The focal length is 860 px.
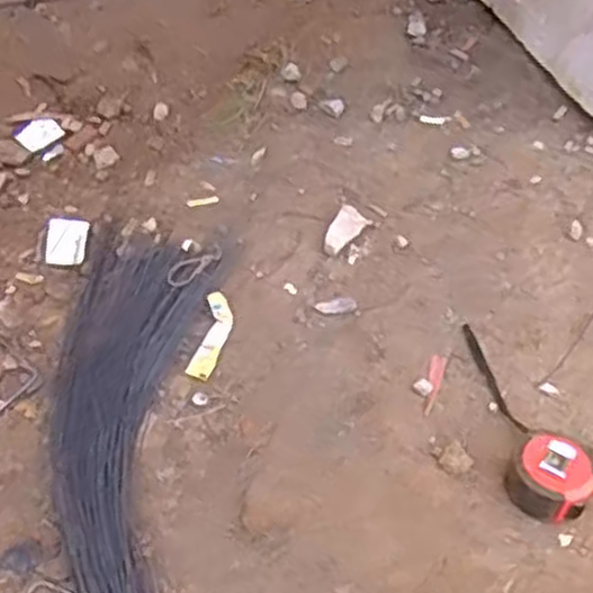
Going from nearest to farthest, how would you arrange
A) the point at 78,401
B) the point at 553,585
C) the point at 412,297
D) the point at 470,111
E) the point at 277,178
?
the point at 553,585 → the point at 78,401 → the point at 412,297 → the point at 277,178 → the point at 470,111

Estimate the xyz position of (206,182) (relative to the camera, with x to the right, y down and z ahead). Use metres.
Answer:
(-0.109, -0.137, 1.039)

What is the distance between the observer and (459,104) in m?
1.161

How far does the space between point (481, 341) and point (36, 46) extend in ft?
2.355

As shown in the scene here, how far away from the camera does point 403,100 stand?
1159mm

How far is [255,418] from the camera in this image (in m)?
0.813

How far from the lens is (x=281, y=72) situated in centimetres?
117.5

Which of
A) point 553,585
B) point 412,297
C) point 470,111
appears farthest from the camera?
point 470,111

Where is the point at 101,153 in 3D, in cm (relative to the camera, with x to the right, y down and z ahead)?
(-24.0, -17.6, 105.6)

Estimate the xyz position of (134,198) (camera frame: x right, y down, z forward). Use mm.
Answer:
(-192, -116, 1016)

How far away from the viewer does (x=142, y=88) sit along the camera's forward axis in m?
1.143

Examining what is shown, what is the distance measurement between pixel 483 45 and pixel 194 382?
27.72 inches

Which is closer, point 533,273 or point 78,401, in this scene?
point 78,401

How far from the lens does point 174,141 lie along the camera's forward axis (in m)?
1.082

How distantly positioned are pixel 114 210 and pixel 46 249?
96mm

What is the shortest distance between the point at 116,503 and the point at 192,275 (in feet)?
0.890

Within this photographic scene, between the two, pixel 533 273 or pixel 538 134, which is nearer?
pixel 533 273

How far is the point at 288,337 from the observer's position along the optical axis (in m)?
0.874

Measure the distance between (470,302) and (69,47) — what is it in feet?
2.150

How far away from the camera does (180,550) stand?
0.723 m

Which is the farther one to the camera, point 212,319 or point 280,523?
point 212,319

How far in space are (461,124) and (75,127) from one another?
492 millimetres

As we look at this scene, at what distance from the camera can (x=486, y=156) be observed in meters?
1.090
